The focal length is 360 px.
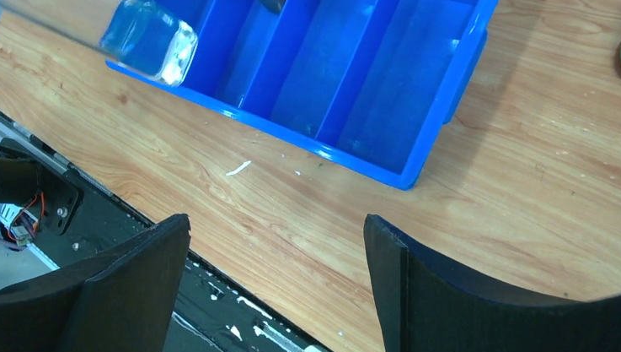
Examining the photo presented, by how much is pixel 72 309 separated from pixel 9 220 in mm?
608

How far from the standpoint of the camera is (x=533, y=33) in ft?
1.078

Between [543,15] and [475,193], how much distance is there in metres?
0.168

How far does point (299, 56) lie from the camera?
39.4 cm

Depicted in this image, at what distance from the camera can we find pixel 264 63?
347 mm

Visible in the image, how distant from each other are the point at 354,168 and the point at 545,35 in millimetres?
214

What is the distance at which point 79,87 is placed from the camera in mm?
505

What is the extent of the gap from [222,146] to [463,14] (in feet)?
0.923

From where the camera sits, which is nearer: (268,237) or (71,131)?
(268,237)

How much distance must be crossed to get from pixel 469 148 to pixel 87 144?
0.483 metres

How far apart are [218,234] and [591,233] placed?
0.345m

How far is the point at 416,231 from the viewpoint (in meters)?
0.341

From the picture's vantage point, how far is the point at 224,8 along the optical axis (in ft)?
1.258

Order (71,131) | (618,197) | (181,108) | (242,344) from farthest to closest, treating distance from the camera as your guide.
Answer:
(71,131), (181,108), (242,344), (618,197)

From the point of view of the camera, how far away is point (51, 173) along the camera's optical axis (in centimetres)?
49.3

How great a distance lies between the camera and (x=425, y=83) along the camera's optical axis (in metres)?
0.350

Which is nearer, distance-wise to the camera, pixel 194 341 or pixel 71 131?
pixel 194 341

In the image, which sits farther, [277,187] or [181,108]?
[181,108]

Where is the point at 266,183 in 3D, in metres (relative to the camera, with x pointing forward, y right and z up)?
(0.394, -0.049, -0.008)

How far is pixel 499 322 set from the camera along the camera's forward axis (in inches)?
2.14

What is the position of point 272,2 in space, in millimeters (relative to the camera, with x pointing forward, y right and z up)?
(386, -41, 186)

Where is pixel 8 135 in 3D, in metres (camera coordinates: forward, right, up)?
(0.543, -0.481, 0.064)

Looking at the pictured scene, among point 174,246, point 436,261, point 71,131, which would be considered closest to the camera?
point 436,261
